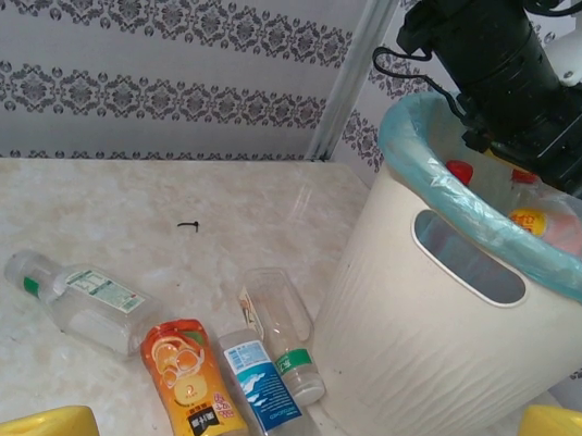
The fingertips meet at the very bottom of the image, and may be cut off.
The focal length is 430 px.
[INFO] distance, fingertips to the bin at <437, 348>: 26 cm.
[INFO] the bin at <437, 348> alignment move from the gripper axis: Right 10 cm / down 13 cm.
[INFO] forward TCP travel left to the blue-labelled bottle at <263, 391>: 24 cm.
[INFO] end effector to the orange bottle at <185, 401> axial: 21 cm.
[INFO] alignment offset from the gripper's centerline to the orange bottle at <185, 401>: Left 10 cm / down 19 cm.
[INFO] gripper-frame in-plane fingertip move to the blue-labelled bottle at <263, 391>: Left 4 cm / down 20 cm.
